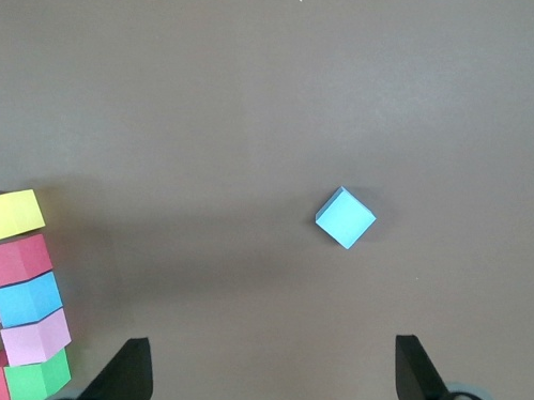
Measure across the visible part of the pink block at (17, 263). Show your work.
Physical span ≈ 6.1 cm
Edge pixels: (11, 242), (22, 281)
Span in pixels = √((22 - 11)² + (281 - 242)²) = 41 px
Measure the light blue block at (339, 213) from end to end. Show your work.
Physical span ≈ 6.6 cm
Edge pixels: (326, 202), (362, 234)
Span in pixels = √((362 - 326)² + (234 - 202)²) = 48 px
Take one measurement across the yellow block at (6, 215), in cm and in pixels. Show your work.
Physical span ≈ 6.0 cm
Edge pixels: (0, 195), (12, 235)
Span in pixels = √((12 - 0)² + (235 - 195)²) = 42 px
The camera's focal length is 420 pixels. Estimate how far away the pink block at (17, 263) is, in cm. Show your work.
Distance = focal length × physical span / span in pixels = 420 × 6.1 / 41 = 62.5 cm
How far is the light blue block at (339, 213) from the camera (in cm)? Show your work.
Distance = focal length × physical span / span in pixels = 420 × 6.6 / 48 = 57.8 cm
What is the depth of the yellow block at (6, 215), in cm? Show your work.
Distance = focal length × physical span / span in pixels = 420 × 6.0 / 42 = 60.0 cm
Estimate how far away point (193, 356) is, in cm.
67.7
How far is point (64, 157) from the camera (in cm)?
64.5
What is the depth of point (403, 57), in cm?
59.7
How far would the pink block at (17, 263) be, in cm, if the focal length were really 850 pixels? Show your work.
Distance = focal length × physical span / span in pixels = 850 × 6.1 / 41 = 126.5 cm
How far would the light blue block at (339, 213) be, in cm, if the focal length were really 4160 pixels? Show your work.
Distance = focal length × physical span / span in pixels = 4160 × 6.6 / 48 = 572.0 cm
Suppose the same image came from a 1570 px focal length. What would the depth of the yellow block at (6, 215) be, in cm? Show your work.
Distance = focal length × physical span / span in pixels = 1570 × 6.0 / 42 = 224.3 cm
